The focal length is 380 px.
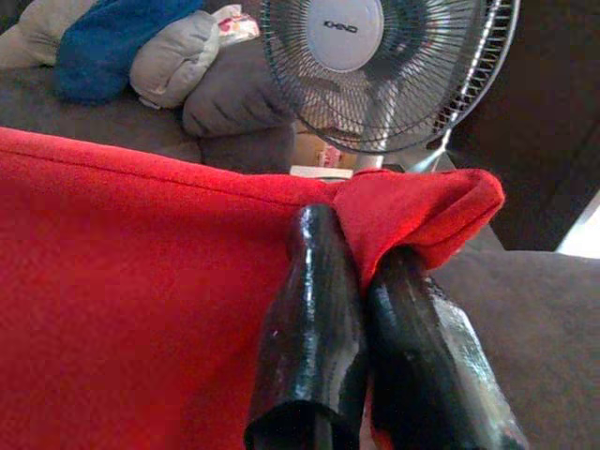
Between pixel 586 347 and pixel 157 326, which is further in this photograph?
pixel 586 347

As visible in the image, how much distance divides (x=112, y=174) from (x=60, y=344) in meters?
0.05

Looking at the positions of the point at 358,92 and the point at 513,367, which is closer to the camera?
the point at 513,367

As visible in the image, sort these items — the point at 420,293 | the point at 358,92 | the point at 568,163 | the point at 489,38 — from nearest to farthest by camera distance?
the point at 420,293 < the point at 489,38 < the point at 358,92 < the point at 568,163

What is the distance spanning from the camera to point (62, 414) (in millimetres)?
93

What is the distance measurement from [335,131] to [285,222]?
48.0 centimetres

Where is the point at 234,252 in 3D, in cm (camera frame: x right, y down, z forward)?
(-1.7, 0.8, 10.3)

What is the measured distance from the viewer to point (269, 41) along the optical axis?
1.790 feet

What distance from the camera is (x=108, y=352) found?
9.9cm

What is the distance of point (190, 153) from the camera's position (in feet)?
2.67

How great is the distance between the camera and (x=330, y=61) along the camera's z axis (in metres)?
0.46

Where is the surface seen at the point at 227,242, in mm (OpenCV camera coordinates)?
(-19, 6, 103)

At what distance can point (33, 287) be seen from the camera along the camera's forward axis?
0.10 m

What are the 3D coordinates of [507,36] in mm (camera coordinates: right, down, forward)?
(230, -203, 414)

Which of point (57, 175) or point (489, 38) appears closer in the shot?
point (57, 175)

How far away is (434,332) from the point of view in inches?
2.27

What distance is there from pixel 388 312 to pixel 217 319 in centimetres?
5.5

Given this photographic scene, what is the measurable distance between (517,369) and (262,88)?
25.05 inches

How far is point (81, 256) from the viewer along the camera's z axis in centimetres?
10.3

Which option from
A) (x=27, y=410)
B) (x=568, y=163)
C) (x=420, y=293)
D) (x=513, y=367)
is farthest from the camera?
(x=568, y=163)

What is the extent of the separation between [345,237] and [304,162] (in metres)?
0.86

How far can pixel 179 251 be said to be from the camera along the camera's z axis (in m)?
0.10

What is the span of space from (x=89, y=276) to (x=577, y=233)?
113.2 cm
